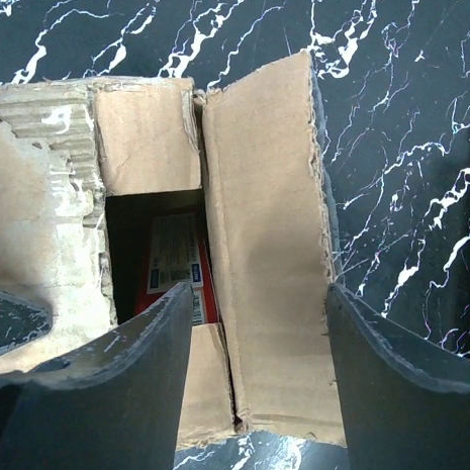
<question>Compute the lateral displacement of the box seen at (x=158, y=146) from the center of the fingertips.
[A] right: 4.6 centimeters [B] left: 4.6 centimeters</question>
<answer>B</answer>
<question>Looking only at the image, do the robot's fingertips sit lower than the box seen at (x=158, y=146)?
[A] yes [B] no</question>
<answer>A</answer>
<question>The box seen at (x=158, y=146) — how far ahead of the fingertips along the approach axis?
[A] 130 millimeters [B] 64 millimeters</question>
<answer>B</answer>
